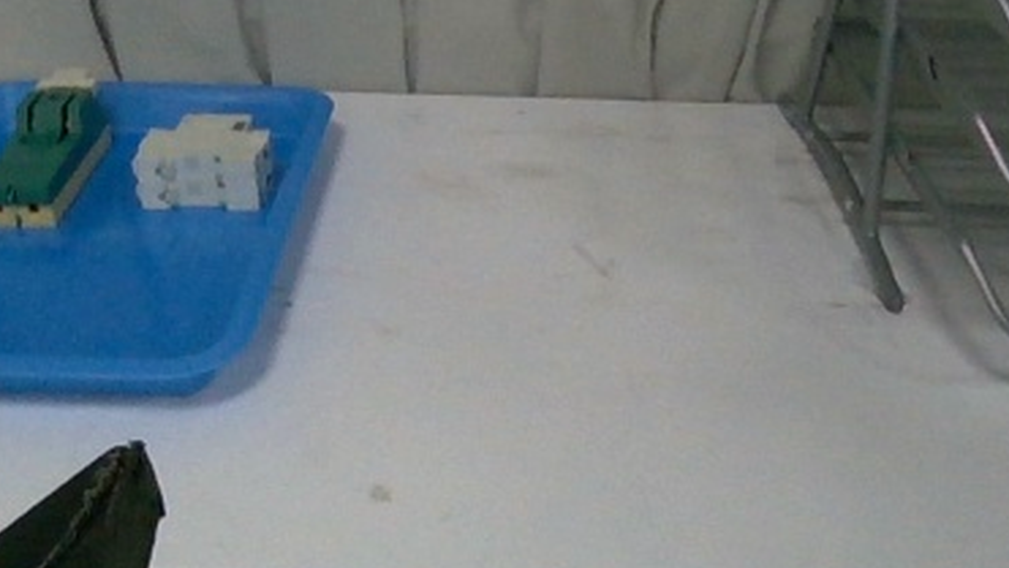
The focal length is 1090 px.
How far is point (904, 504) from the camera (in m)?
0.46
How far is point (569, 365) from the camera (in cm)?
53.8
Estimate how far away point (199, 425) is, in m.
0.50
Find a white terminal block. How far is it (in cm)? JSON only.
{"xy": [216, 158], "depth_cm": 64.4}
